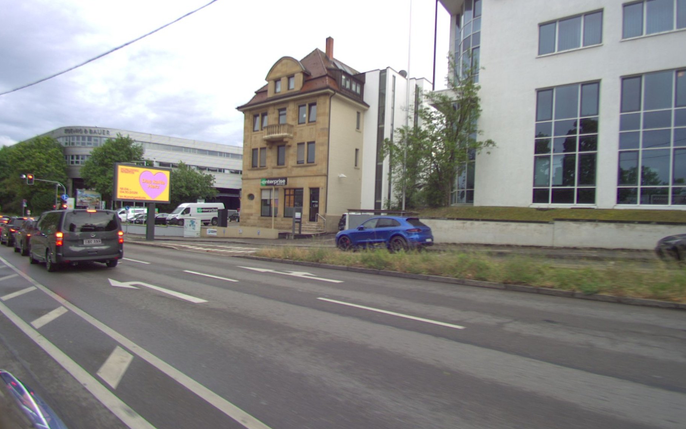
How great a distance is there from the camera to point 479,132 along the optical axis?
21850mm

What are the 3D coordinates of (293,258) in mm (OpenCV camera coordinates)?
(-1782, 1550, 13687)

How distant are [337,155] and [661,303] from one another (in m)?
25.7

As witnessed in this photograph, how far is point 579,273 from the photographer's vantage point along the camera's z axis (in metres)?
7.96

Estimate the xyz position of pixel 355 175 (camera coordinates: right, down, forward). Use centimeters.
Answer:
(106, -326, 3294)

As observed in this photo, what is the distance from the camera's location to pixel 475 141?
22.0 metres

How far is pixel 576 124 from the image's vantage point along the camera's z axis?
1919 cm

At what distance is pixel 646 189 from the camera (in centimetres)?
1775

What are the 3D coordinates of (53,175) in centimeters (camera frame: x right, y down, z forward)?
(-5129, -673, 6551)

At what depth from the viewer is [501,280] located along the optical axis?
28.3 feet

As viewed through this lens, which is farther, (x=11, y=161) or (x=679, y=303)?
(x=11, y=161)

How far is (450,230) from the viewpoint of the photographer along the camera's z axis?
63.0ft

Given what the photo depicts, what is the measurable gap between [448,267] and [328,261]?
4.30 meters

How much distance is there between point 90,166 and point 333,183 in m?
55.7

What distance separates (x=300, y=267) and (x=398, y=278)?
3.97 m

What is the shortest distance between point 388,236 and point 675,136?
13.6 meters

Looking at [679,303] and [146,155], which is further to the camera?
[146,155]

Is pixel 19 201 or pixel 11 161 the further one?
pixel 19 201

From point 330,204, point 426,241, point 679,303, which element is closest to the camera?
point 679,303

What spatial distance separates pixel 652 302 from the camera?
6.71m

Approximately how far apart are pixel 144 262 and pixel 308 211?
54.8 ft

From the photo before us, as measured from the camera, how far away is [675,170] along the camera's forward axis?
69.6 ft

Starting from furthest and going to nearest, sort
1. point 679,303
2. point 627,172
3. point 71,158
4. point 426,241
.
point 71,158 → point 627,172 → point 426,241 → point 679,303
